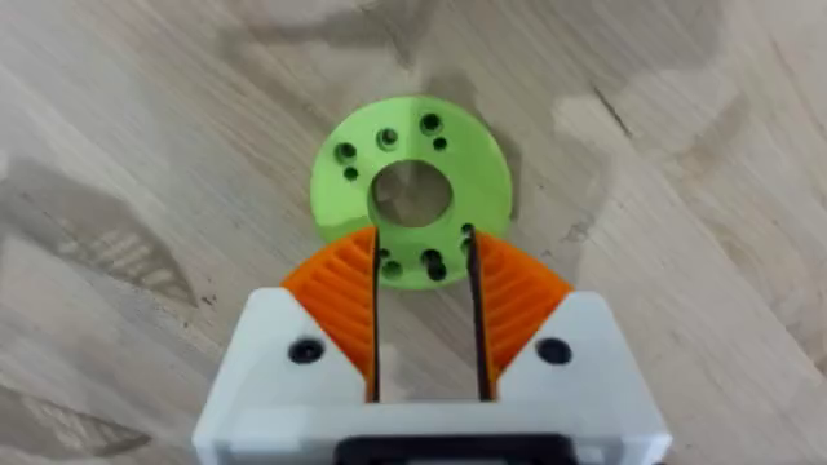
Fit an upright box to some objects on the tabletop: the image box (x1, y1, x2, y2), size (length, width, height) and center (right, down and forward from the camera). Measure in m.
- green plastic ring: [310, 97, 512, 289]; [0.083, 0.081, 0.022]; [0.000, -0.020, 0.214] m

